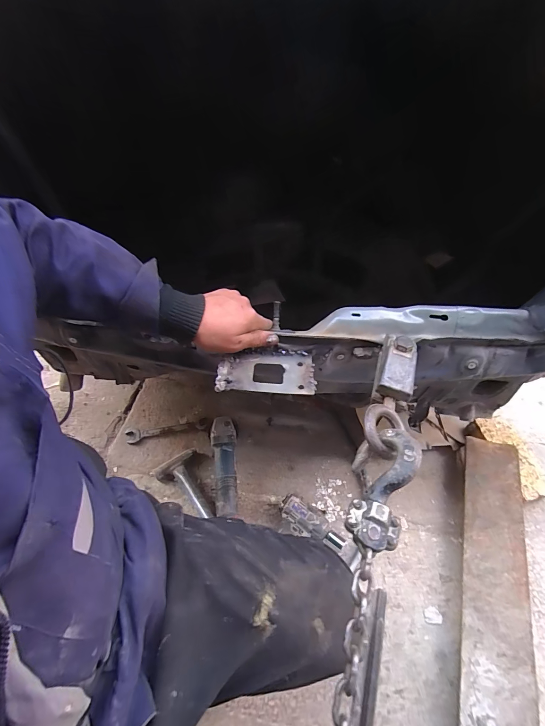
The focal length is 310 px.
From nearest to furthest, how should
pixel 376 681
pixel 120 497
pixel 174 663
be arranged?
pixel 174 663 → pixel 120 497 → pixel 376 681

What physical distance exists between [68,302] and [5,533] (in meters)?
0.284

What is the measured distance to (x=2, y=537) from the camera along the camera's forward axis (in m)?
0.177

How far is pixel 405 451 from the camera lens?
1.104 feet

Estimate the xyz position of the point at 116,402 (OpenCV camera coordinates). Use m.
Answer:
(-0.502, 0.129, 1.016)

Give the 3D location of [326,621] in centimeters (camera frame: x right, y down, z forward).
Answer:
(7.0, 33.8, 41.2)

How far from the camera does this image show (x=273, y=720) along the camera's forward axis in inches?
23.59

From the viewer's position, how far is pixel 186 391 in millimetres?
1052

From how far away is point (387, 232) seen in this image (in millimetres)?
983

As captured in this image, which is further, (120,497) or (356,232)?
(356,232)

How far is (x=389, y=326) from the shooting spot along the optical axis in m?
0.514

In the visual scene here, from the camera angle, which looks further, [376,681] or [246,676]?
[376,681]

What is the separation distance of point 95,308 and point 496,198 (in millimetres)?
997

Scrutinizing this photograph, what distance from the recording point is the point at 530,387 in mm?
1117

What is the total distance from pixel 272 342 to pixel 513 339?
0.387m

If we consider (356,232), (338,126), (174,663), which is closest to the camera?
(174,663)

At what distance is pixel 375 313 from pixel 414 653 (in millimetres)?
719

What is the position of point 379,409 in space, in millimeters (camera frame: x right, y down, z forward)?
(135, 59, 395)

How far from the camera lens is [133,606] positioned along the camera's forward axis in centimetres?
33.6

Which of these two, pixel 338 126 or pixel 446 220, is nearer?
pixel 338 126

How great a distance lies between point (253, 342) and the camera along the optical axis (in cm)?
46.4

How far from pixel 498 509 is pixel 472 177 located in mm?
842

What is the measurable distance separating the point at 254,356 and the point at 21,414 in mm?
313
